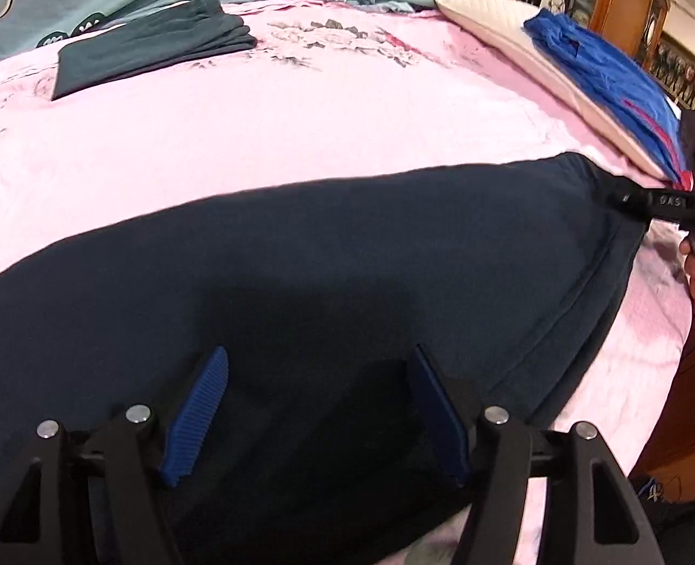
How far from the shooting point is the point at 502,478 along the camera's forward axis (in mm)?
54

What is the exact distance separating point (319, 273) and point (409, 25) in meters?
0.69

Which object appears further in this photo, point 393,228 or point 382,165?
point 382,165

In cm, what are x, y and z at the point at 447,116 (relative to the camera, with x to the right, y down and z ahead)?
(10.7, -16.7, 30.3)

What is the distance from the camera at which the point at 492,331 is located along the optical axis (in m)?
0.14

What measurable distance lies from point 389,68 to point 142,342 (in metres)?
0.41

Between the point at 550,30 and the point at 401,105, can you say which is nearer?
the point at 401,105

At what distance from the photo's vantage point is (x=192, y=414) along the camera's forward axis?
0.258 feet

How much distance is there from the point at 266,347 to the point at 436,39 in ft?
2.37

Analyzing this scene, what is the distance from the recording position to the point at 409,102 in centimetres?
30.6

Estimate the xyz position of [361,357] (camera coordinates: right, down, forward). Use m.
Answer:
(0.006, 0.028, 0.124)

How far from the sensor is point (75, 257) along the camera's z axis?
0.399 ft

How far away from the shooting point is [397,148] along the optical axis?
245mm

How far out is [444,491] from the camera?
104 mm

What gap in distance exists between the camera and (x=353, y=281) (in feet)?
0.45

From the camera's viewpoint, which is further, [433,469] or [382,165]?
[382,165]

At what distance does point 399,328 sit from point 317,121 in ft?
0.64

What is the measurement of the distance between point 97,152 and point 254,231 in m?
0.18

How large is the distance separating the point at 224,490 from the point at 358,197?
140 millimetres

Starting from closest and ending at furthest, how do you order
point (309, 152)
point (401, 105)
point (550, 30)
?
point (309, 152) → point (401, 105) → point (550, 30)

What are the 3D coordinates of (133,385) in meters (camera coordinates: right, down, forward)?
(-0.080, 0.041, 0.104)

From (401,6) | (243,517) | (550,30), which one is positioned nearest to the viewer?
(243,517)

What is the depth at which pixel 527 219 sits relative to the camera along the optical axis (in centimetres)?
17.4
